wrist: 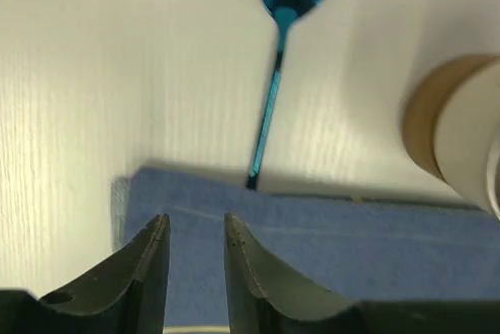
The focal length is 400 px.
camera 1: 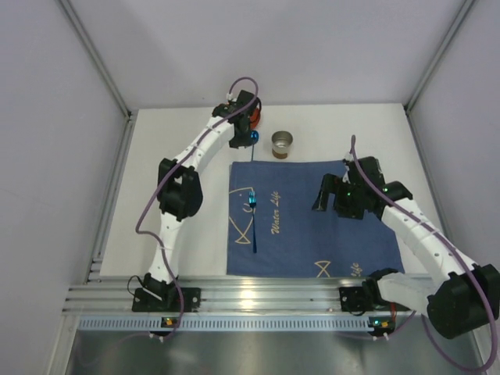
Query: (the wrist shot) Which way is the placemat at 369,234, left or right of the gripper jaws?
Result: right
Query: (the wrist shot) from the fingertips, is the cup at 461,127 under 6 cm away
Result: no
